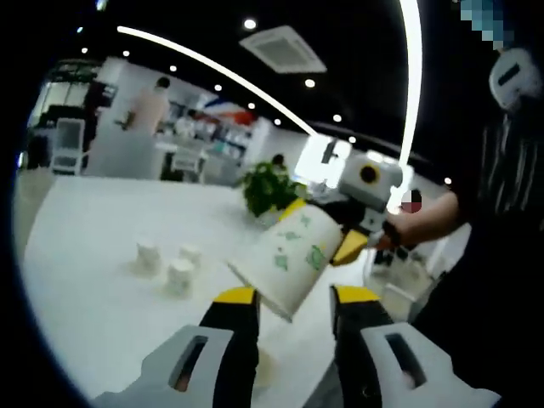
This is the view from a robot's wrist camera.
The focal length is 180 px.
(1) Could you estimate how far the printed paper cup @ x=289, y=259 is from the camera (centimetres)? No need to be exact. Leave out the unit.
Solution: 12
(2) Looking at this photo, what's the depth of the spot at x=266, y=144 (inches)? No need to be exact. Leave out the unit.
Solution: 262
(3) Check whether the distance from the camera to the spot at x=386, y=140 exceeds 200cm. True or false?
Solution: true
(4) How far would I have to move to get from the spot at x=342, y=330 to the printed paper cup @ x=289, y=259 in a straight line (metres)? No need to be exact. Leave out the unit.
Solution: 0.07
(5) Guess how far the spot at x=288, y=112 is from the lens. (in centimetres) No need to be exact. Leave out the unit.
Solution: 467
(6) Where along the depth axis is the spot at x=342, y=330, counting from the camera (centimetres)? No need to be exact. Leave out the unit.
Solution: 6
